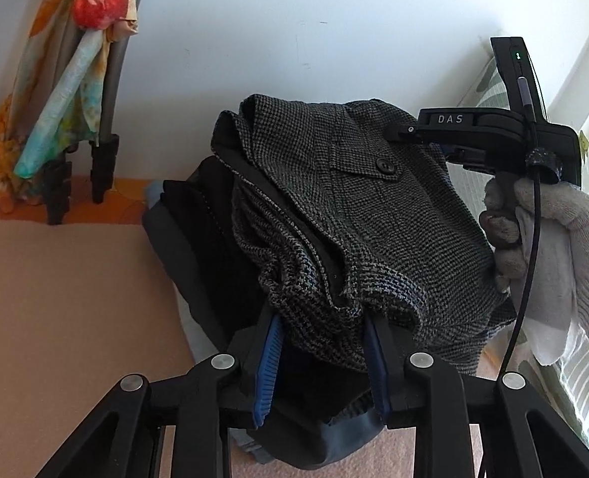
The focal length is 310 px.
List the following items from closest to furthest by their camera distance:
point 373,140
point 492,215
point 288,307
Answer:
1. point 288,307
2. point 492,215
3. point 373,140

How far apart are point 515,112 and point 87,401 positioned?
329 millimetres

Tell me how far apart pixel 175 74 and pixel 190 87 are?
0.075 ft

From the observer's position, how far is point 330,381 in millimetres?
125

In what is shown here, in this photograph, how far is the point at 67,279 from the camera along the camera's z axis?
0.639ft

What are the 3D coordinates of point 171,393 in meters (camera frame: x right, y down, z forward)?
(-0.034, 0.042, 0.071)

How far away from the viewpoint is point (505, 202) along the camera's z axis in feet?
0.598

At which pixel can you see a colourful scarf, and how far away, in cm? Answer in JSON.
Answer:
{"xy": [92, 40], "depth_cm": 13.0}

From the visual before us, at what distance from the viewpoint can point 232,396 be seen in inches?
2.80

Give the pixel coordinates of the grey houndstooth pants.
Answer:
[358, 211]

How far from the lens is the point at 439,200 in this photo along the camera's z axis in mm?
224

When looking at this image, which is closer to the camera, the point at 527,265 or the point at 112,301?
the point at 527,265

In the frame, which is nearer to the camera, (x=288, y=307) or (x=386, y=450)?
(x=288, y=307)

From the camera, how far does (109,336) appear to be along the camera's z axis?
18.4 centimetres

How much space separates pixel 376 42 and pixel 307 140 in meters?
0.224

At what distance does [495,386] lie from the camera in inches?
2.45

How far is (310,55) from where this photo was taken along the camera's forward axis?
30.6cm

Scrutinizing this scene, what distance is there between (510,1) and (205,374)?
63.5 cm

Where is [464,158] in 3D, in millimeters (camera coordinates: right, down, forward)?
(149, -71, 237)
